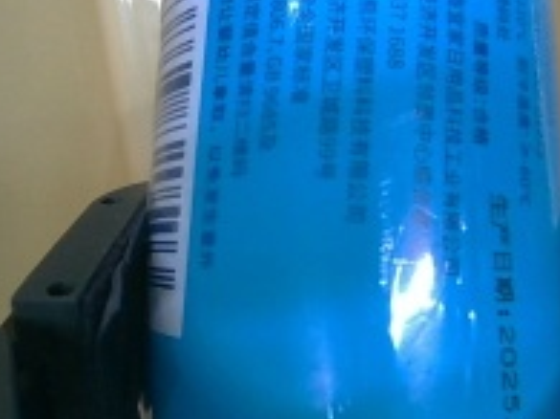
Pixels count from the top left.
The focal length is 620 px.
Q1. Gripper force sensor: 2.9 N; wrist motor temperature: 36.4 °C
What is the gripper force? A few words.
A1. 2.9 N

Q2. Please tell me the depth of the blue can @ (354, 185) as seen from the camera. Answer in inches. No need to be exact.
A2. 3 inches

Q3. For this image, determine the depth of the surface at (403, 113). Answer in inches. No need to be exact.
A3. 3 inches

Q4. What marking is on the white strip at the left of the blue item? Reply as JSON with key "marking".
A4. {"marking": "barcode"}

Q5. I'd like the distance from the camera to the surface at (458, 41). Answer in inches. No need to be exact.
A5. 3 inches

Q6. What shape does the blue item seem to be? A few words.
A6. Roughly cylindrical

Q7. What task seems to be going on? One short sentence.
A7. The gripper seems to be grasping or approaching a blue packaged item.

